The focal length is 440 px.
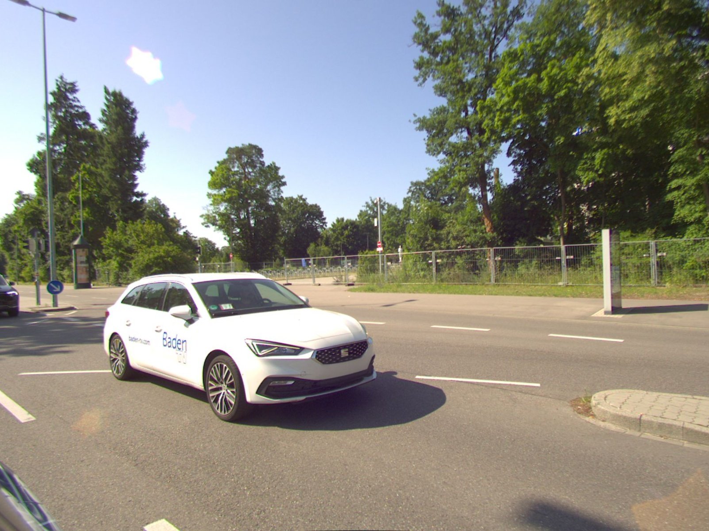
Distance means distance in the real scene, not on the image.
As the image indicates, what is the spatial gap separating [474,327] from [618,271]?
42.5 feet

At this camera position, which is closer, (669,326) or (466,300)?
(669,326)

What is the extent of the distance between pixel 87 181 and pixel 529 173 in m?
63.5

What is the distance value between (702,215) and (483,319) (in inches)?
508

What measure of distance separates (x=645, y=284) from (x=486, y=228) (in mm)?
8837

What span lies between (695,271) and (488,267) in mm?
9677

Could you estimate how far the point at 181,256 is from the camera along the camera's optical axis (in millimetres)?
45914

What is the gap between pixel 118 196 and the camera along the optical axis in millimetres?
56293

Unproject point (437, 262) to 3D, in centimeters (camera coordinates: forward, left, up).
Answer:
(2507, -475, 16)

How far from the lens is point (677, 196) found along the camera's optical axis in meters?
19.2

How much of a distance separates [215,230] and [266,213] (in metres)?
12.1

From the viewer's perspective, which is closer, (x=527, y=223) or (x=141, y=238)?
(x=527, y=223)

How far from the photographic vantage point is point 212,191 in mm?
75430

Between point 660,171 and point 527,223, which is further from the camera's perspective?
point 527,223

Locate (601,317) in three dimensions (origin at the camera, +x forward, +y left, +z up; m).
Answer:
(12.27, -6.91, -1.41)

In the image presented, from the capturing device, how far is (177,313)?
524 centimetres

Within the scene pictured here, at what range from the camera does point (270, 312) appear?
215 inches

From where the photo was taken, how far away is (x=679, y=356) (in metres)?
7.09

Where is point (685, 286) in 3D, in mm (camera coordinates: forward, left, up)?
(17194, -13028, -814)

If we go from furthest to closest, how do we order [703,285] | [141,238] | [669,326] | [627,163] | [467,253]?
1. [141,238]
2. [467,253]
3. [627,163]
4. [703,285]
5. [669,326]

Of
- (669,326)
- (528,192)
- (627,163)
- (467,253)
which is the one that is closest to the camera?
(669,326)

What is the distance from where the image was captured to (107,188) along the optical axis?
2179 inches

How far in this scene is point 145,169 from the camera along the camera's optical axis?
5788 centimetres
